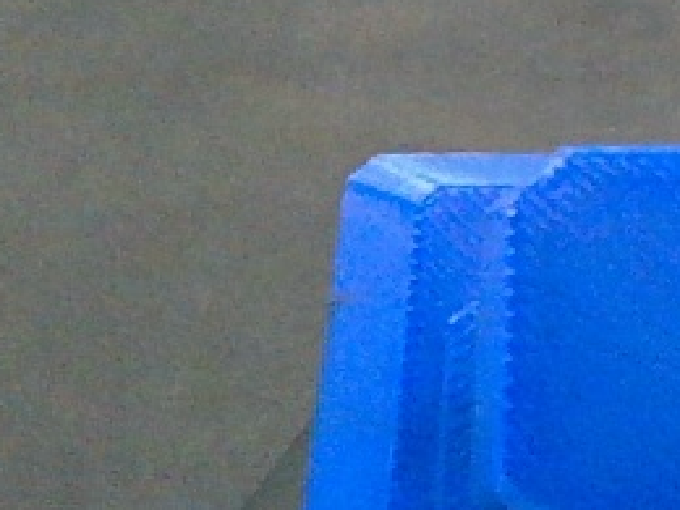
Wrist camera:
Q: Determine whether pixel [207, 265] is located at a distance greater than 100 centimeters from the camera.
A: Nope
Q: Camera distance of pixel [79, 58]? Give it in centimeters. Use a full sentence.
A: Measured from the camera, pixel [79, 58] is 63 centimeters away.
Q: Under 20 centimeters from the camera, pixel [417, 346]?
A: Yep
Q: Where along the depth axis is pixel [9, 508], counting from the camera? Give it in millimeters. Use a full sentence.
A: In this image, the depth of pixel [9, 508] is roughly 380 millimeters.
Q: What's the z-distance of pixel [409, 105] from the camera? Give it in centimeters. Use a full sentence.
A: Pixel [409, 105] sits 56 centimeters from the camera.
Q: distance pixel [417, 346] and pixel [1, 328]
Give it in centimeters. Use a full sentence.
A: Pixel [1, 328] lies at a distance from pixel [417, 346] of about 41 centimeters.
